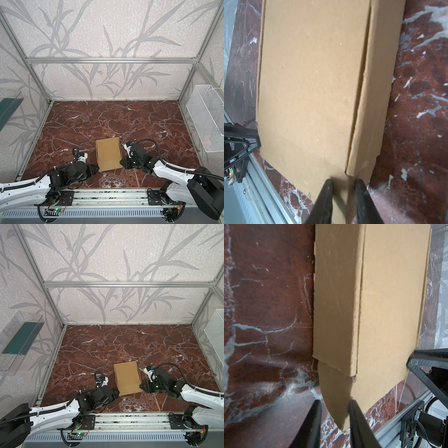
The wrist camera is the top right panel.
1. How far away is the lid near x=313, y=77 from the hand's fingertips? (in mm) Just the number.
80
